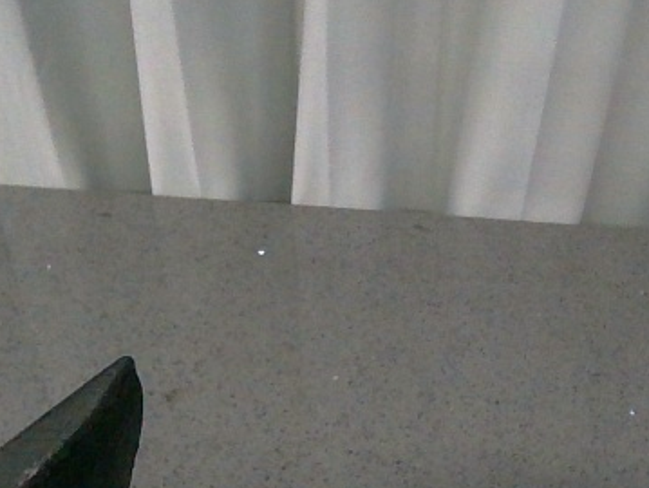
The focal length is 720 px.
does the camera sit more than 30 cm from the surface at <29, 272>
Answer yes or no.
yes
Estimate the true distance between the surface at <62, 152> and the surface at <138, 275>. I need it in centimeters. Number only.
17.2
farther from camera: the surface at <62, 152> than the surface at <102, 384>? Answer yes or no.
yes
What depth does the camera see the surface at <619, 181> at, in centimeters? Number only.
64.2
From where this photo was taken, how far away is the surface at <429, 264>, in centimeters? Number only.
59.8
